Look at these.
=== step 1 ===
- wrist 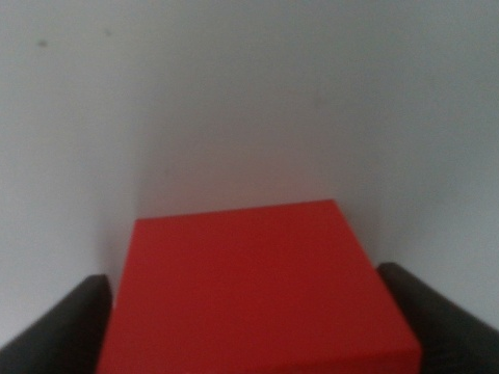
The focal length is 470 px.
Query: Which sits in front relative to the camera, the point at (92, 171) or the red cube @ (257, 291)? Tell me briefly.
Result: Closer: the red cube @ (257, 291)
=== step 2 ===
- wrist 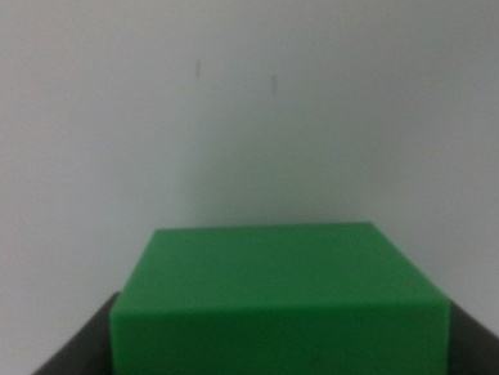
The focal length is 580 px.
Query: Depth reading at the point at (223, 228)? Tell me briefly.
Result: Estimated at 14.7 cm.
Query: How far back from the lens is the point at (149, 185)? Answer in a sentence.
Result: The depth is 14.4 cm.
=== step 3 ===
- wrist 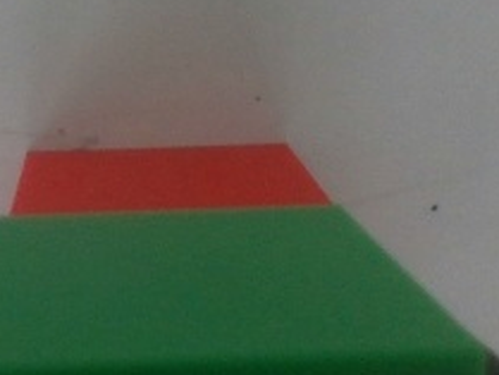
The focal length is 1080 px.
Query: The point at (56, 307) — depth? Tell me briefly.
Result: About 10.8 cm from the camera.
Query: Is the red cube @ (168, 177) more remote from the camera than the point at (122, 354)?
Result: yes
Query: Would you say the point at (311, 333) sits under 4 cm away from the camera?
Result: no
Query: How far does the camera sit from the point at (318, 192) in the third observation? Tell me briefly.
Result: Roughly 19.0 cm.
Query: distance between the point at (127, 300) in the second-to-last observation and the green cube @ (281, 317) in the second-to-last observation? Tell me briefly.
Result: Straight line: 2.6 cm.
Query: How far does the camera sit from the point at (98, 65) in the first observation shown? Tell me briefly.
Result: 10.7 cm, roughly.
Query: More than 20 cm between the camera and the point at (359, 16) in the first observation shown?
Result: no
